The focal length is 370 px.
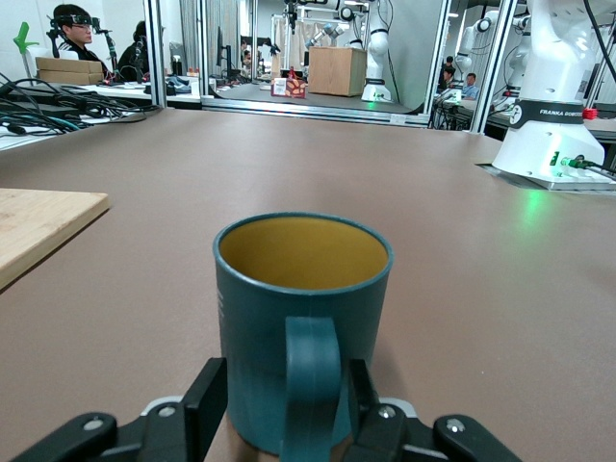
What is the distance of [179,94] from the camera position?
1940 millimetres

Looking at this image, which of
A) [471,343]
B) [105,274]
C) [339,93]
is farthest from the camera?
[339,93]

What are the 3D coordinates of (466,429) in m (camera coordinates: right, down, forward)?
(0.043, 0.054, 0.103)

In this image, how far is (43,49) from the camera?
2.211 metres

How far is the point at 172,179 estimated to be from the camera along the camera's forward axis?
56.6 centimetres

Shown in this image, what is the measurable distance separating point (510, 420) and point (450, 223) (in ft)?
1.030

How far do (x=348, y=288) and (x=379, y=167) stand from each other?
24.99 inches

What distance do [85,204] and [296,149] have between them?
1.715ft

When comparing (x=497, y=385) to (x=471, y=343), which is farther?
(x=471, y=343)

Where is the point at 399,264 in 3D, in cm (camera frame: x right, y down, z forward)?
(8.7, 2.9, 36.6)

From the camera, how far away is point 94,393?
0.653ft

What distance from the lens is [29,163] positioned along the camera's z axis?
58.3 cm

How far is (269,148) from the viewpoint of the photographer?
839 millimetres

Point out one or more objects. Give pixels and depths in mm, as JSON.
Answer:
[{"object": "cup", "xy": [303, 318], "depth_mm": 136}]

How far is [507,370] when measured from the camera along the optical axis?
0.787 feet

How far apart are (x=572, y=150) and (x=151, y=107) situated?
123.4cm

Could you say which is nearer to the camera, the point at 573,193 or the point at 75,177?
the point at 75,177

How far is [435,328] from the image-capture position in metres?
0.274
